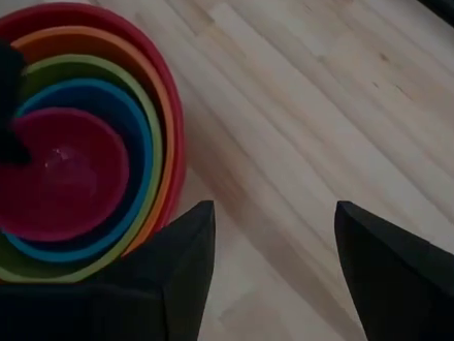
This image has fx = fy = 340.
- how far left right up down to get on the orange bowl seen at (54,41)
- 0.173 m to the left / 0.048 m up
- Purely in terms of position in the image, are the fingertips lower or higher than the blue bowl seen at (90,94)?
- lower
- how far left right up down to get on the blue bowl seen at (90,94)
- 0.145 m to the left / 0.003 m up
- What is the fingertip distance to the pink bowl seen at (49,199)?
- about 0.266 m
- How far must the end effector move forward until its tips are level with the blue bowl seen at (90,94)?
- about 0.201 m
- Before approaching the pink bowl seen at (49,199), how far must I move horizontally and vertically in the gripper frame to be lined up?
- 0.184 m to the left / 0.086 m down
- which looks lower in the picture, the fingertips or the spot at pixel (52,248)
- the spot at pixel (52,248)
